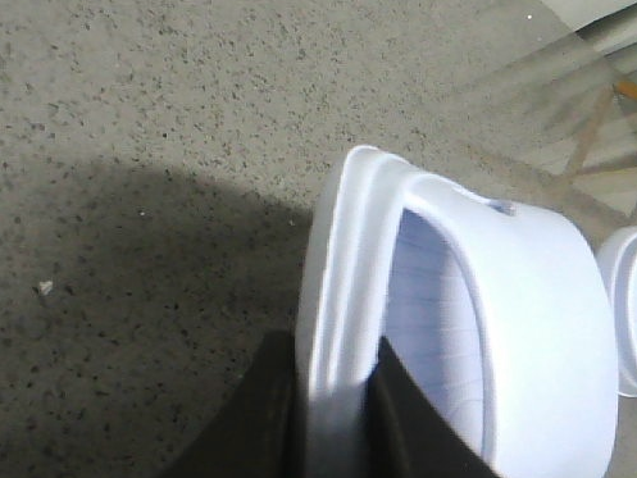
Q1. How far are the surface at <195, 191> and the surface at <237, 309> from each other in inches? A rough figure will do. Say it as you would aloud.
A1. Two inches.

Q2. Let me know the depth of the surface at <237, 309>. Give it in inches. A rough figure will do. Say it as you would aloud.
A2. Ten inches.

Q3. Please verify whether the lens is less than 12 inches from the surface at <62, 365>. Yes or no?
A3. Yes.

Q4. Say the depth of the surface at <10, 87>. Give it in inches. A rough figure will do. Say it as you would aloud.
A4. Eight inches.

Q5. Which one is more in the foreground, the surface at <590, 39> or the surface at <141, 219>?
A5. The surface at <141, 219>.

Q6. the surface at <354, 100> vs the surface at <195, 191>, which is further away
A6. The surface at <354, 100>.

